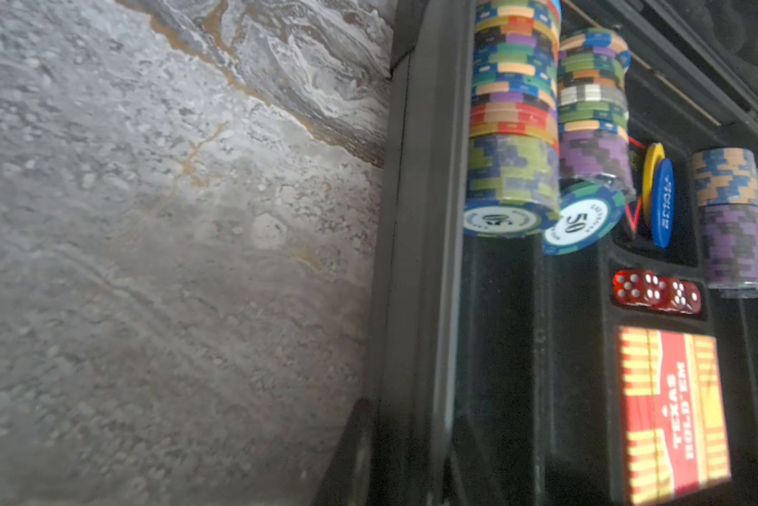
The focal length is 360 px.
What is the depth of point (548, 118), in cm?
11.1
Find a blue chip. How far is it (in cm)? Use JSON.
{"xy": [664, 190], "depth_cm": 18.6}
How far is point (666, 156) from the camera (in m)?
0.202
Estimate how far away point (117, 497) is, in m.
0.083
